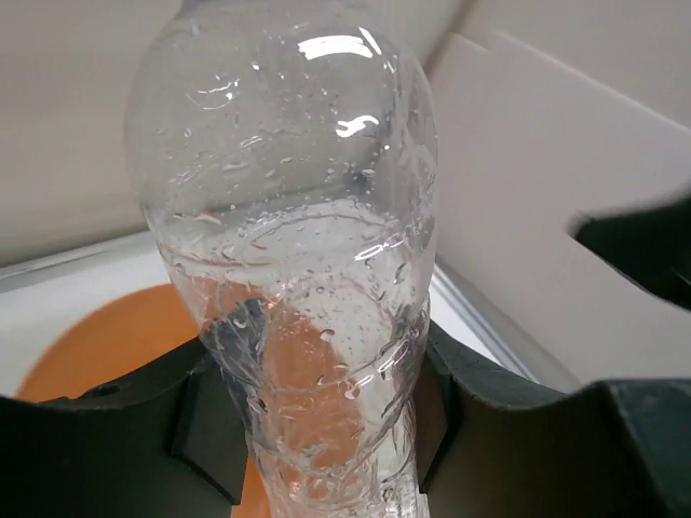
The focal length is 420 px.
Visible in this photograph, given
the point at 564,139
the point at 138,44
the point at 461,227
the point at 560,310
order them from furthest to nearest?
1. the point at 461,227
2. the point at 560,310
3. the point at 564,139
4. the point at 138,44

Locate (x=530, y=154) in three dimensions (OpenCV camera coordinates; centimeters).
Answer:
(30.3, -18.4, 70.0)

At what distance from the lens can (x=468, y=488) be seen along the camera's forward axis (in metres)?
0.07

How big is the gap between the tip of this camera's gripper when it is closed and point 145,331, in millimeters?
259

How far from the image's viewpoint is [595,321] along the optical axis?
2.276 ft

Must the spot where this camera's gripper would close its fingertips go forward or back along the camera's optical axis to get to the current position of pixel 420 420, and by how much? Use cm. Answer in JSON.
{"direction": "back", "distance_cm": 3.5}

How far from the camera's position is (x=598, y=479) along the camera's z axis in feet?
0.13

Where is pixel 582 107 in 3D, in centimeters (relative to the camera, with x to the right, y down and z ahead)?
(35.2, -23.8, 63.0)

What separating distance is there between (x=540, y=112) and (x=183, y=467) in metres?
0.74

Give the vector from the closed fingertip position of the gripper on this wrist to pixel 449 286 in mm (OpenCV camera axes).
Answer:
(203, 25, 676)

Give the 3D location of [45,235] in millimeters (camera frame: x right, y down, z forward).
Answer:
(-410, -40, 566)

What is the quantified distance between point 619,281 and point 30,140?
813 mm

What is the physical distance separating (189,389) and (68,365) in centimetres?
27.2

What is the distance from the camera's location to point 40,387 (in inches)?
10.74

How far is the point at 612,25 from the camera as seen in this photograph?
582mm

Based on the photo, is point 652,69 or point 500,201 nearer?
point 652,69

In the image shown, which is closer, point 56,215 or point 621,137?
point 56,215

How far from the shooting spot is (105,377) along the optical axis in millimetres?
336

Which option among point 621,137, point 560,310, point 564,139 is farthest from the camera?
point 560,310

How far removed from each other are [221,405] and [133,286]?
549 mm

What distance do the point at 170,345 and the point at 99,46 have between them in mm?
317

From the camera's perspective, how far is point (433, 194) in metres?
0.84

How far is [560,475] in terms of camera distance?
0.05 m

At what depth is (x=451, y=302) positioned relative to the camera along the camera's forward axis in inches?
31.41

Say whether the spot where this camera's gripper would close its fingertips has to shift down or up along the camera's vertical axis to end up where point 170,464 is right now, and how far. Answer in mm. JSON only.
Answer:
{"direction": "down", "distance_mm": 19}

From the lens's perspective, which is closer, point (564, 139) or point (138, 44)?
point (138, 44)

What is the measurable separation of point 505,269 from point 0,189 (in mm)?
763
